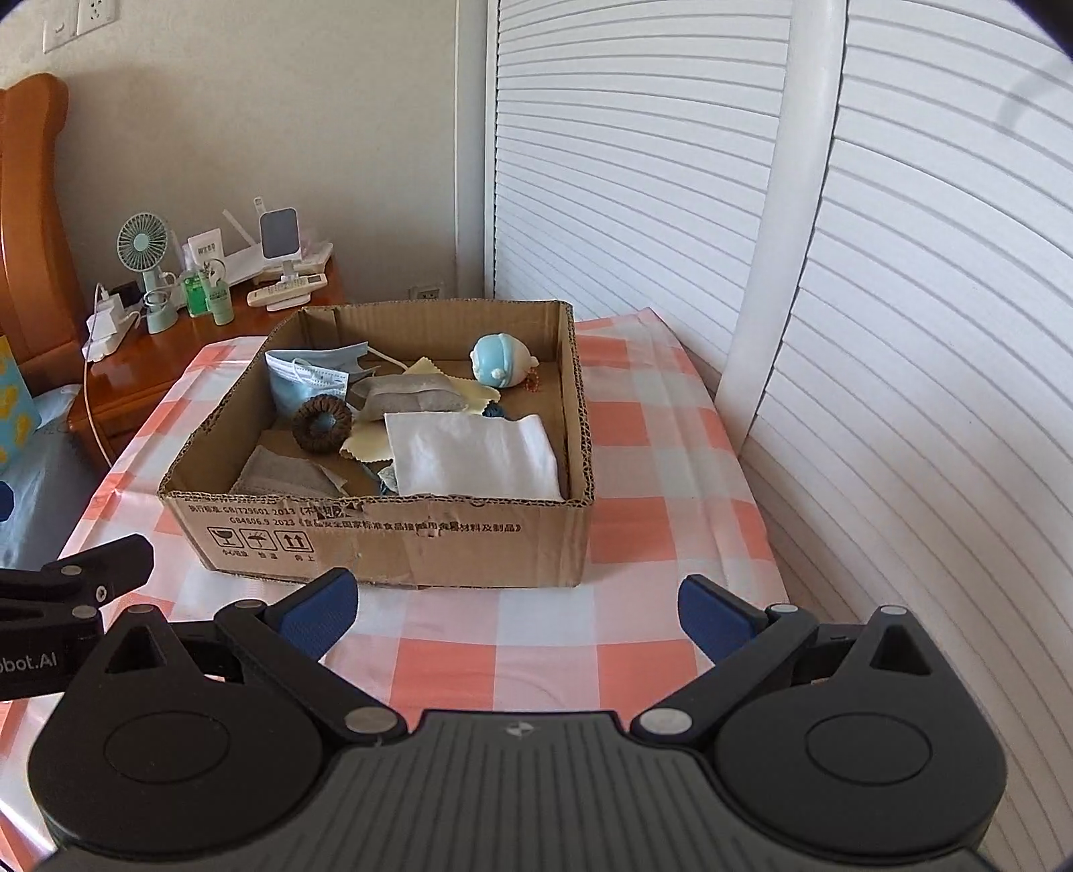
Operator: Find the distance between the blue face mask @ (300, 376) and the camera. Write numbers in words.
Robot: fourteen inches
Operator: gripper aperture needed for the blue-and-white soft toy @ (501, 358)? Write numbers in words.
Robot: two inches
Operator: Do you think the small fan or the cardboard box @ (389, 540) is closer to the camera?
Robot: the cardboard box
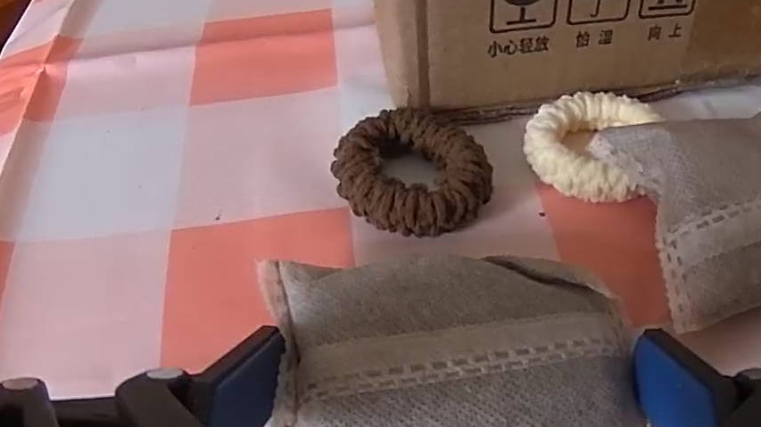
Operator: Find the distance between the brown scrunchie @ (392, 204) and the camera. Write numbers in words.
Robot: seven inches
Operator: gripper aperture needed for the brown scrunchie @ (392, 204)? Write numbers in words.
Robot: two inches
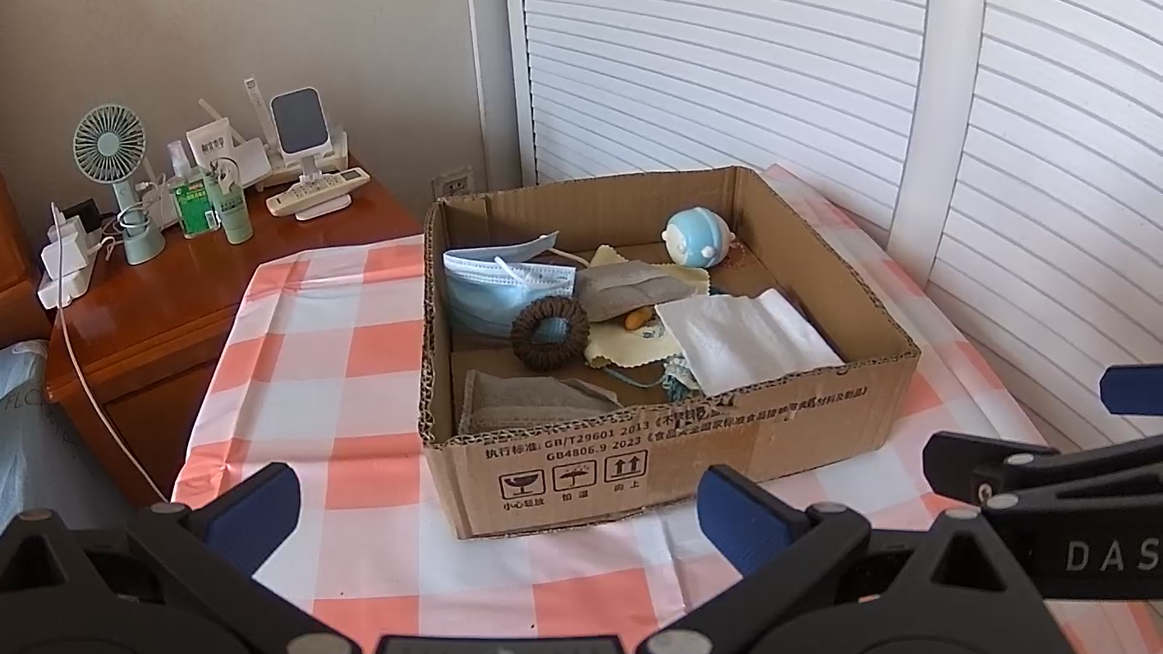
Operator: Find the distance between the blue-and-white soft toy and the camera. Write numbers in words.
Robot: seventeen inches
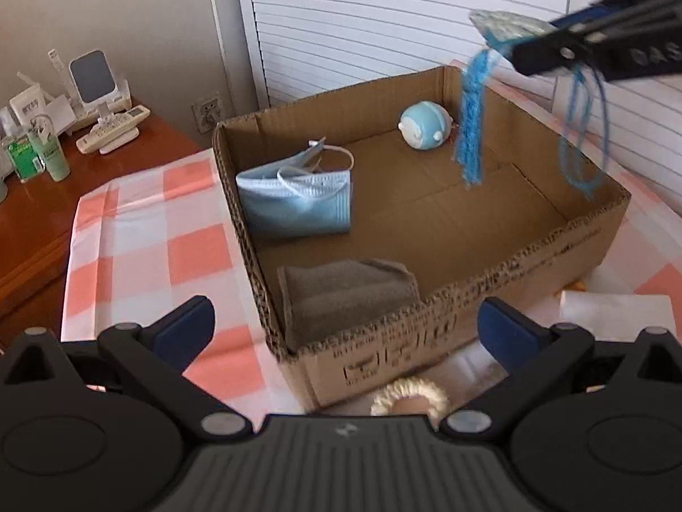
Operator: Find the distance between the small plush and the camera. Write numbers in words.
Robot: fifteen inches
